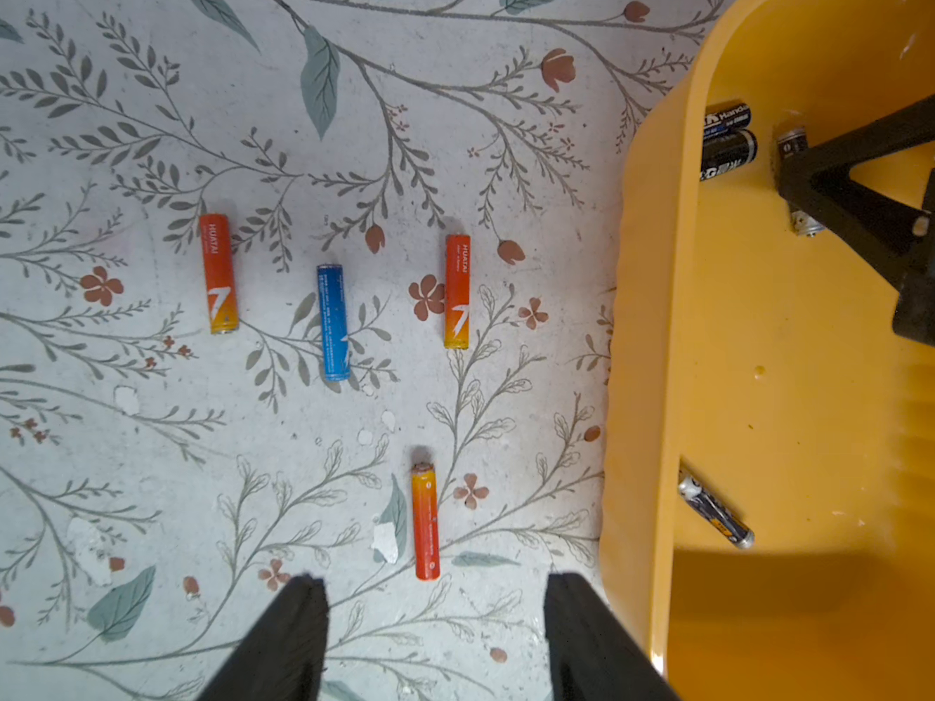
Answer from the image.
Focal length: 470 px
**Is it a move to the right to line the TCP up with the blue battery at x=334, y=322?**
No.

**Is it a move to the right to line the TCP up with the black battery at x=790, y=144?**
Yes.

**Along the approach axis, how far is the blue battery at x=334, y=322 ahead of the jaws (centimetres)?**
11

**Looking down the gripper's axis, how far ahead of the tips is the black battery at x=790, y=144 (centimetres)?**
15

